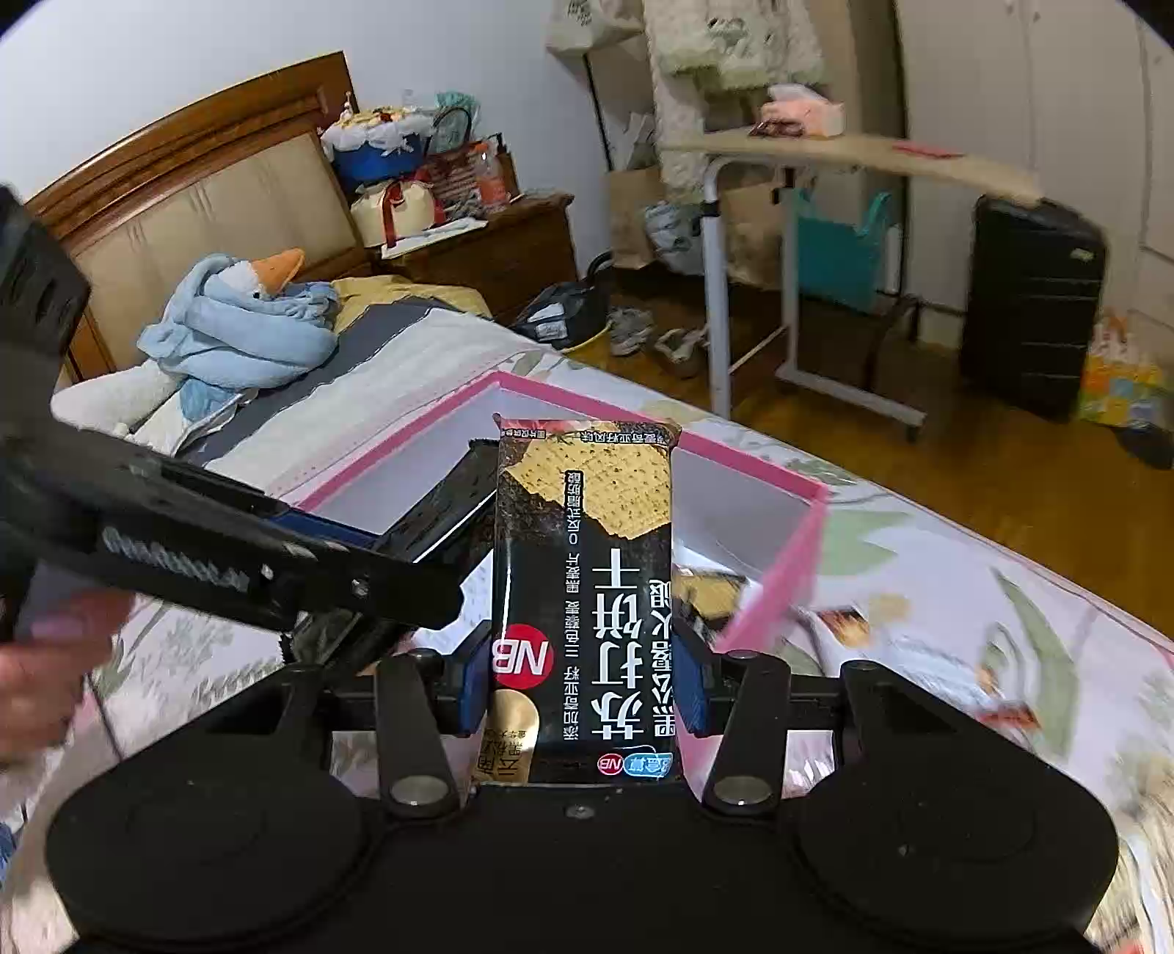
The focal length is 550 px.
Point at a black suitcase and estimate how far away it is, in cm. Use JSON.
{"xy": [1027, 300], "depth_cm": 89.7}
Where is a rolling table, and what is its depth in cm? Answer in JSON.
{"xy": [844, 150], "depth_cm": 60.9}
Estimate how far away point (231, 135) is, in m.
0.841
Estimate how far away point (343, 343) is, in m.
0.874
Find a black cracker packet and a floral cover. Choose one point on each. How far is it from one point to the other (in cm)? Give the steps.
Black cracker packet: pixel (582, 558), depth: about 13.6 cm
Floral cover: pixel (954, 587), depth: about 32.9 cm
Offset in the image plane: about 27.5 cm
Depth offset = 32.9 - 13.6 = 19.3 cm
Total distance = sqrt(offset in the image plane^2 + depth offset^2) = sqrt(27.5^2 + 19.3^2) = 33.6 cm
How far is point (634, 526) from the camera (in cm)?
14.3
